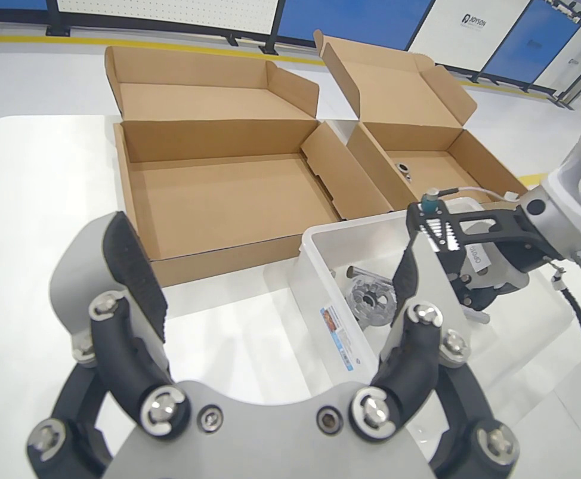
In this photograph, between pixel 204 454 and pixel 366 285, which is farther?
pixel 366 285

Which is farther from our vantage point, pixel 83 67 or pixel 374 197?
pixel 83 67

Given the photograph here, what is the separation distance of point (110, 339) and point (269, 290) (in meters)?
0.291

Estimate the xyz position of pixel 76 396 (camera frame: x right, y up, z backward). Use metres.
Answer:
(-0.058, -0.043, -0.071)

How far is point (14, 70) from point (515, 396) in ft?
7.260

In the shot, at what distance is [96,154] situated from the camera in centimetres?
39.3

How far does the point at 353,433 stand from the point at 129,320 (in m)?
0.063

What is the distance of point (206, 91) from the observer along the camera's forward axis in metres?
0.538

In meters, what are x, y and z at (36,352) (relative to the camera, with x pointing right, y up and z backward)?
(-0.241, -0.110, -0.241)

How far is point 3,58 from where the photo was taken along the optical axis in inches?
48.61

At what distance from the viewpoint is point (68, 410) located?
69mm

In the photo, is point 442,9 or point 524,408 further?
point 442,9

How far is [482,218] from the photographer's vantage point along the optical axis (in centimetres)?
26.7

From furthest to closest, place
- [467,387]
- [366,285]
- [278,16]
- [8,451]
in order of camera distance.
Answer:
[278,16] > [366,285] > [8,451] > [467,387]

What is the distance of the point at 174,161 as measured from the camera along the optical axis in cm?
42.6

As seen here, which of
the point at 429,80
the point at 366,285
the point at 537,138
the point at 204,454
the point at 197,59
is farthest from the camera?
the point at 537,138

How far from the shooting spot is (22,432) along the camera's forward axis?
8.21 inches

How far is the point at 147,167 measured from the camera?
40.2cm

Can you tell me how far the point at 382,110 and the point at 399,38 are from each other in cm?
241.7

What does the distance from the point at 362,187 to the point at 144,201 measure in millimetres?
311

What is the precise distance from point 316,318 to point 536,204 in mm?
228

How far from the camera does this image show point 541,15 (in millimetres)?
2673

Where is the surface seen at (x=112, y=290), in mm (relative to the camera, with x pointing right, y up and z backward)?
(-52, -15, -78)
